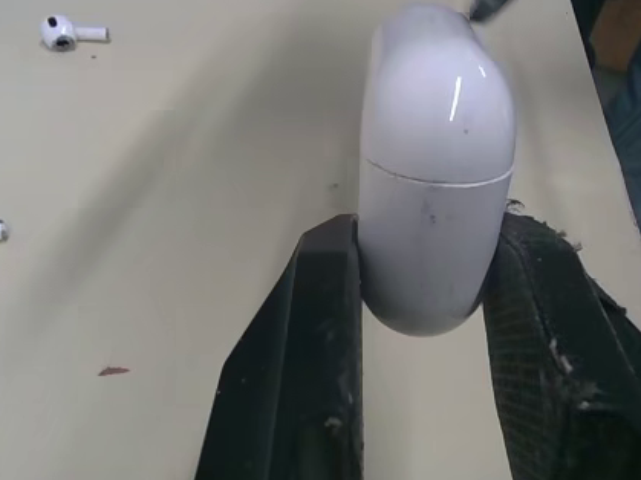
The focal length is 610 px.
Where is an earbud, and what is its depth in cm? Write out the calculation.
Location: (60, 37)
Edge pixels: (42, 33), (109, 33)
Span in the image = 109 − 42 = 67 px
True span ≈ 3.1 cm
Depth = focal length × true span / span in the image = 610 × 3.1 / 67 = 28.2 cm
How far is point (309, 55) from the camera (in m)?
0.328
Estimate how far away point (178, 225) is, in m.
0.204
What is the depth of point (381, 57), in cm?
7.9
